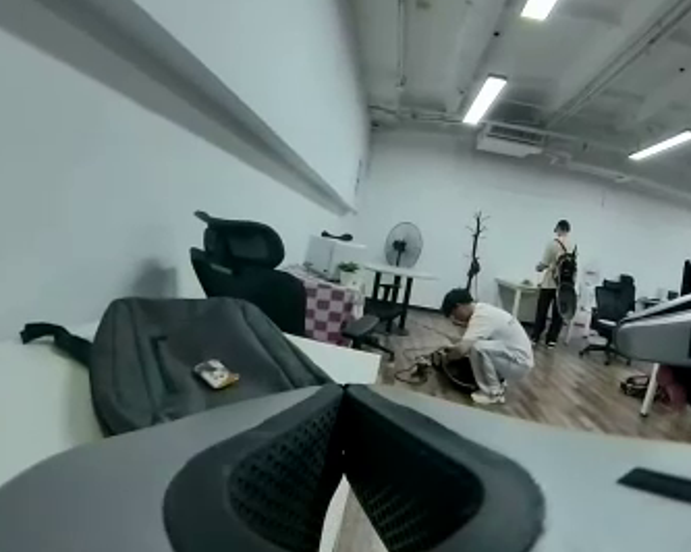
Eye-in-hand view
distance from camera to the spot at pixel [57, 119] (metres):
0.49
depth reading for the spot at pixel [470, 345] (metres):
2.20
the spot at pixel [129, 63] observed depth (metres):
0.63
